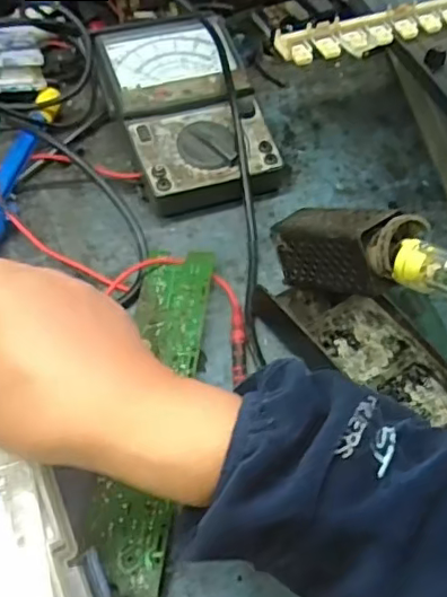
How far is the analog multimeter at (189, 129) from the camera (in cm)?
55.0
